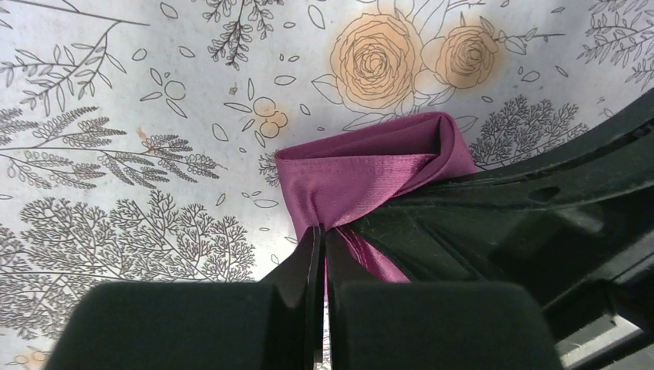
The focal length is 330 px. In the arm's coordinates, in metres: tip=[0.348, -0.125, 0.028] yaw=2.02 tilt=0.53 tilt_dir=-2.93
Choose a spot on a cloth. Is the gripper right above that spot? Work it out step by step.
Cloth: pixel (346, 171)
Where the gripper would land: (319, 214)
Offset right in the image ≈ 0.009 m
Offset up in the image ≈ 0.028 m
Image right, in the arm's axes = (cos(yaw), sin(yaw)) = (cos(2.02), sin(2.02)) = (-0.434, 0.901)
Image up, in the arm's axes = (-sin(yaw), cos(yaw)) = (-0.901, -0.434)
Move = offset right × image right + offset up × image up = 0.009 × (-0.434, 0.901) + 0.028 × (-0.901, -0.434) = (-0.029, -0.004) m
New position = tip + move = (0.348, -0.125) + (-0.029, -0.004) = (0.319, -0.129) m
Distance to move = √((-0.029)² + (-0.004)²) = 0.029 m
Lined up (within 0.02 m)? 0.029 ≥ 0.02, so no
